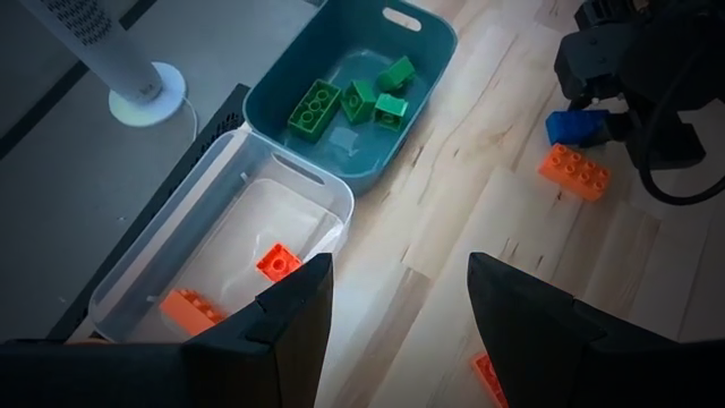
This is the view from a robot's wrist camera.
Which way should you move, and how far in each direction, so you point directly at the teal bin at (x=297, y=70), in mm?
Go 84 millimetres left and 59 millimetres up.
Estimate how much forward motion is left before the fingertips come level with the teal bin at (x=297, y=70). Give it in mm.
About 317 millimetres.
